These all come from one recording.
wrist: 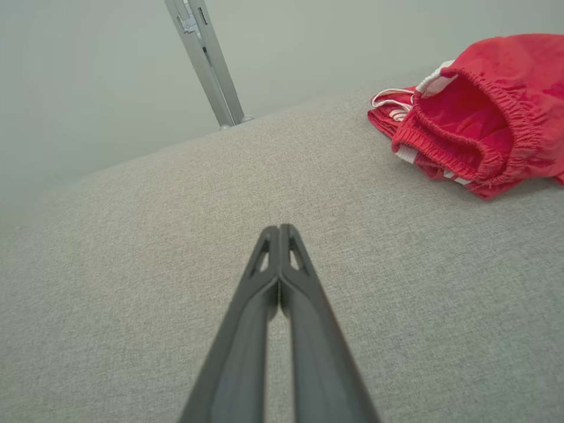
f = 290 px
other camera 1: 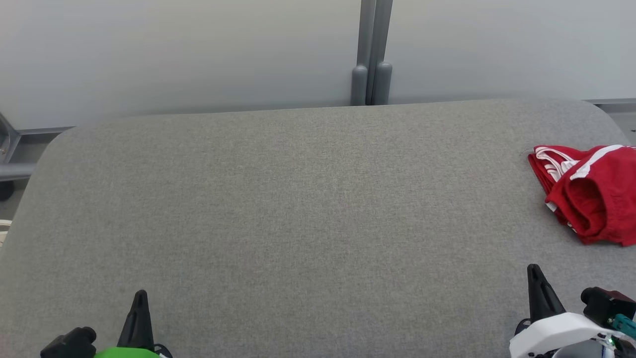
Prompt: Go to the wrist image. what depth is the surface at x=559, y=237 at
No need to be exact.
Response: 0.22 metres

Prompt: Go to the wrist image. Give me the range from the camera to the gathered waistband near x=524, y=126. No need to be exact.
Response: 0.21 metres

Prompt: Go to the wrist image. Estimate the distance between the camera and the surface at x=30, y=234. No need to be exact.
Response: 0.40 metres

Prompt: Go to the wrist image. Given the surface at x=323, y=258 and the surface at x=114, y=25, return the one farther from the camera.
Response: The surface at x=114, y=25

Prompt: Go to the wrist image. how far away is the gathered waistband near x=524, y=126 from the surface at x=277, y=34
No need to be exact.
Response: 0.54 metres

